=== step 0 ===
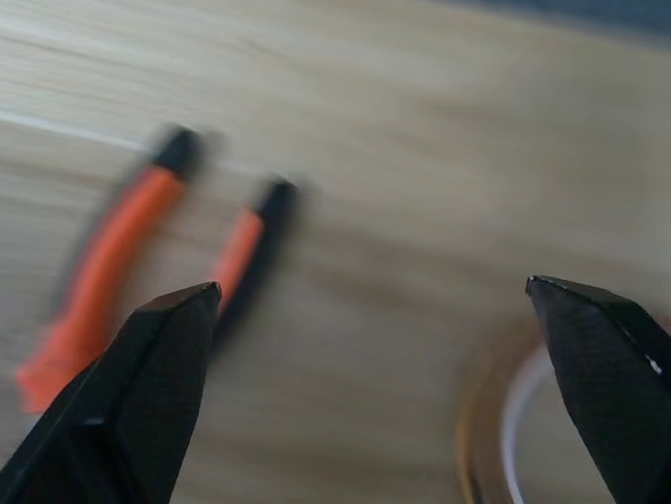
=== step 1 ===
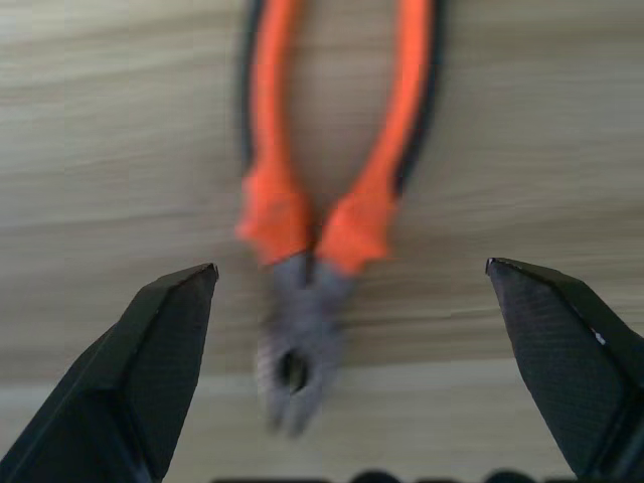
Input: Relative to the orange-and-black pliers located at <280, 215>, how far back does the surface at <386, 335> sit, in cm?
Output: Around 2.7 centimeters
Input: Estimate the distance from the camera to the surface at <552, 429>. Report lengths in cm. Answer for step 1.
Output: Around 7.8 centimeters
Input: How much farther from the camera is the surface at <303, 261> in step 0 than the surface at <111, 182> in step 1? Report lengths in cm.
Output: 3.9 centimeters
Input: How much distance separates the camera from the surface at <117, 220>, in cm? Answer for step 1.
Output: Around 13.1 centimeters
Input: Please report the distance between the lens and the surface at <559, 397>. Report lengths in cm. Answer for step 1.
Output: Around 7.5 centimeters
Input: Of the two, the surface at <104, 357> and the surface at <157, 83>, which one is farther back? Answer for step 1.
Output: The surface at <157, 83>
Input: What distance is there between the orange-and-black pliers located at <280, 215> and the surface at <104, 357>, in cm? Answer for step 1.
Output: Around 5.9 centimeters
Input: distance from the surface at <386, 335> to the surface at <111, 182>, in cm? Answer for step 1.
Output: Around 10.5 centimeters
